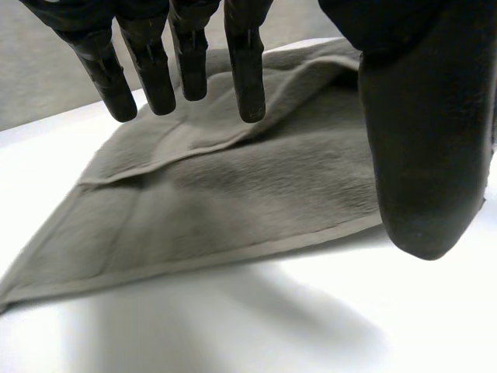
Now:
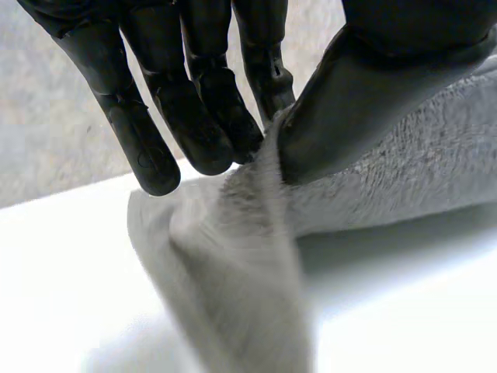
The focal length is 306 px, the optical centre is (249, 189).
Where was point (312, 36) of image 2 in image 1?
out of view
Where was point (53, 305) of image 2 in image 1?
out of view
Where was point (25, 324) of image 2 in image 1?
out of view
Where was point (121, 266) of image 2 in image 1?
[8, 187]
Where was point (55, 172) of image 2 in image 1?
out of view
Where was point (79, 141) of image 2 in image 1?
out of view
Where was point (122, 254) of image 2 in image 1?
[10, 179]
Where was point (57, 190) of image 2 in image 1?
out of view
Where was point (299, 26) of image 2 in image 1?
out of view
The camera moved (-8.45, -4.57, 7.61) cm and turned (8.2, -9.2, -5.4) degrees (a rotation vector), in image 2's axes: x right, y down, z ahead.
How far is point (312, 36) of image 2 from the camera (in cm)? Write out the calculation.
Match in image 1: out of view, so can't triangulate
Depth by eye ~ 71.7 cm
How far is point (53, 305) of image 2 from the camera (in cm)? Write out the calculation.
Match in image 1: out of view, so can't triangulate
Depth by eye ~ 24.3 cm
